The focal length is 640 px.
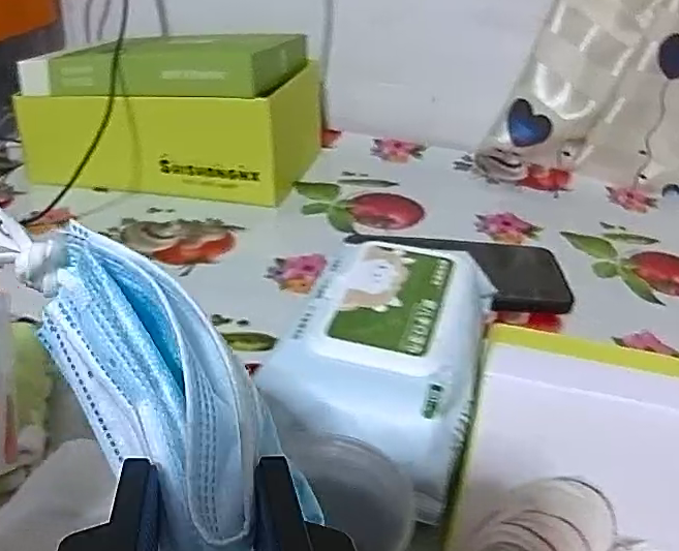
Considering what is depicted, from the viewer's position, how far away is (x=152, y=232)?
1.634 feet

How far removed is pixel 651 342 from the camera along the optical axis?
395 millimetres

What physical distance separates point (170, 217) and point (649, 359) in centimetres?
38.3

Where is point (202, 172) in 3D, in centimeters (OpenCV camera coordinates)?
(-11.6, -9.0, 53.5)

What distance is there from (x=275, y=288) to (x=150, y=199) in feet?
0.617

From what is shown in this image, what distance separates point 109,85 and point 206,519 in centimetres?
48.7

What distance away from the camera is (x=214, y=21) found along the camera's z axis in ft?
2.187

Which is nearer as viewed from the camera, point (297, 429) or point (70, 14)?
point (297, 429)

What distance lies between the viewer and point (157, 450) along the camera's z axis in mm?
117

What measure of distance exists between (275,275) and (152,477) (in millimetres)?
339

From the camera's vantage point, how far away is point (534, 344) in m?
0.344

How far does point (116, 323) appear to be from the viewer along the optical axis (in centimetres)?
13.3

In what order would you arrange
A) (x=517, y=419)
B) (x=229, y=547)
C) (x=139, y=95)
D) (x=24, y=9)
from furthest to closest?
(x=24, y=9), (x=139, y=95), (x=517, y=419), (x=229, y=547)

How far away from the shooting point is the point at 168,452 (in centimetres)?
11.6

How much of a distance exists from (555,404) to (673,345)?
12.6 cm

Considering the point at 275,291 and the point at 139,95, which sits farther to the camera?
the point at 139,95

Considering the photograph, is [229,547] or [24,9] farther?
[24,9]

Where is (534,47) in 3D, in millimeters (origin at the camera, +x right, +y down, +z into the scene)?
(192, -212, 555)

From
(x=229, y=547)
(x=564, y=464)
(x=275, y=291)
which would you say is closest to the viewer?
(x=229, y=547)

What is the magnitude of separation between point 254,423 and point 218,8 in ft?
2.079

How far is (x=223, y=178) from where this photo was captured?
53.4 cm

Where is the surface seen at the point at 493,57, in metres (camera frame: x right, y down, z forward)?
(0.157, -0.210, 0.586)

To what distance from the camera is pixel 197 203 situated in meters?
0.545
